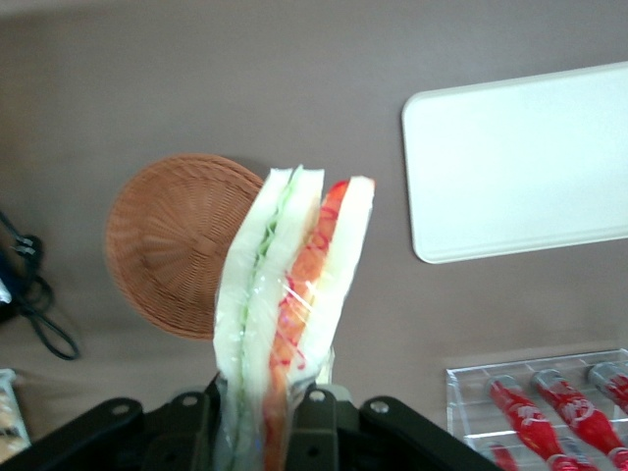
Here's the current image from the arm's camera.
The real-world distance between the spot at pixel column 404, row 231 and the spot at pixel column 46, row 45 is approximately 24.3 inches.
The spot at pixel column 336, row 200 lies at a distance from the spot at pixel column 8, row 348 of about 31.5 inches.
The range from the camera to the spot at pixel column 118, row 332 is 26.3 inches.
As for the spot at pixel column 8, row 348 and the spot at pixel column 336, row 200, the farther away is the spot at pixel column 8, row 348.
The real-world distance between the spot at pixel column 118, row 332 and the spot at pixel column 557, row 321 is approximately 30.2 inches.
